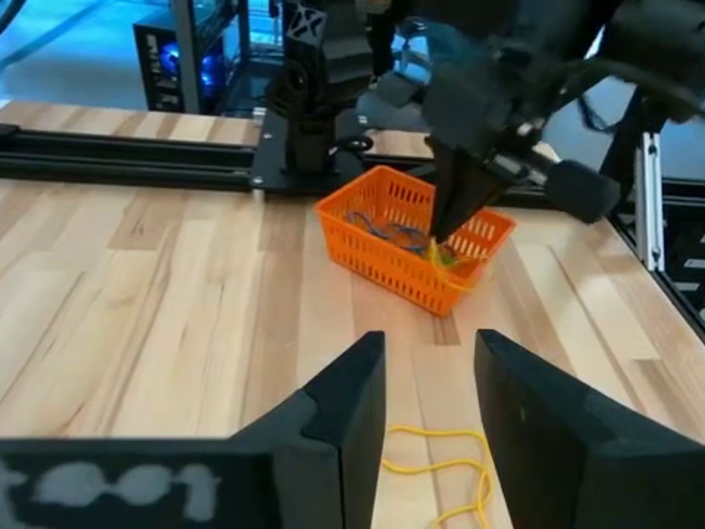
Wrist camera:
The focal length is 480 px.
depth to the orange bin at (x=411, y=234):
19.0 inches
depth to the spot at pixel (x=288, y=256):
18.0 inches
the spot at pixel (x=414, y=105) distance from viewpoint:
13.6 inches
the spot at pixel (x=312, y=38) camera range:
16.8 inches
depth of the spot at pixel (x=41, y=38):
133.2 inches
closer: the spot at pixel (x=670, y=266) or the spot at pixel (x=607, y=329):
The spot at pixel (x=607, y=329)
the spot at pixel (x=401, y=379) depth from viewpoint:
14.0 inches
